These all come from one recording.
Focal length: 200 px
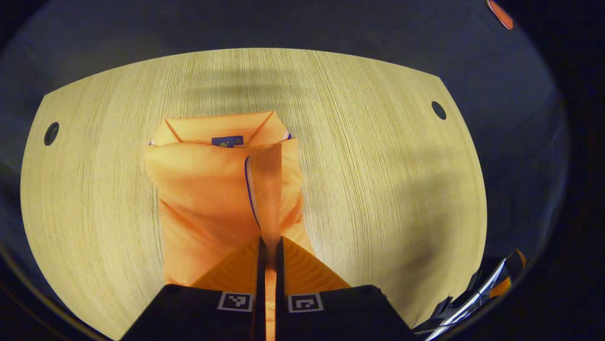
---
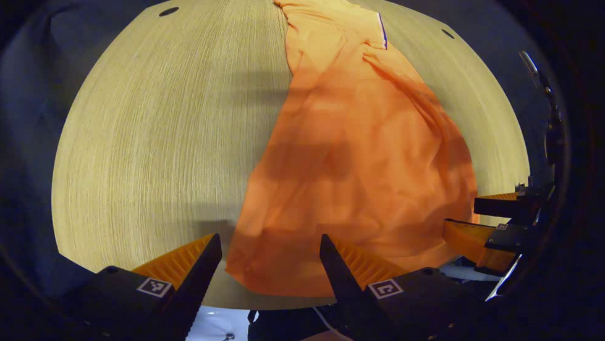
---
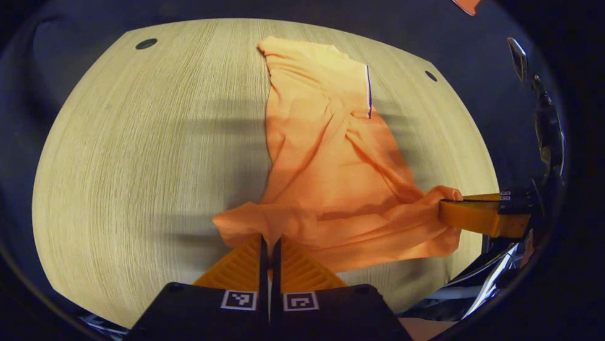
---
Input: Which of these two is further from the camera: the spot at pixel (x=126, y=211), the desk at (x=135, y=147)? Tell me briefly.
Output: the desk at (x=135, y=147)
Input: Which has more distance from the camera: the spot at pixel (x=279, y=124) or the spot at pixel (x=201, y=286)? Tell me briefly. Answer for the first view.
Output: I'd go with the spot at pixel (x=279, y=124).
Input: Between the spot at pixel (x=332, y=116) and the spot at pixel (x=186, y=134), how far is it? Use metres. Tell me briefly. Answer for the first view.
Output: The distance is about 0.209m.
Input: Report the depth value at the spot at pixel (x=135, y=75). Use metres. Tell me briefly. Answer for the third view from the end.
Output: The spot at pixel (x=135, y=75) sits about 0.224m away.
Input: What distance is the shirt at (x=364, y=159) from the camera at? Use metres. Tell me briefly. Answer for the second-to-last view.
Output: I'd estimate 0.206m.
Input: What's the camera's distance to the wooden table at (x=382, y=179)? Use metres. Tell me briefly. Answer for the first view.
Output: 0.271m or so.
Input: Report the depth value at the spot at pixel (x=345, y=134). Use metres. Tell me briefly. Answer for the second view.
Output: I'd say 0.212m.
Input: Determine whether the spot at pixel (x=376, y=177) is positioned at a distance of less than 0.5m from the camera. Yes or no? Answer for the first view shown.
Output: Yes
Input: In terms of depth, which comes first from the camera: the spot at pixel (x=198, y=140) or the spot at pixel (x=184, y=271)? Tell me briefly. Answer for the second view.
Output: The spot at pixel (x=184, y=271) is closest.
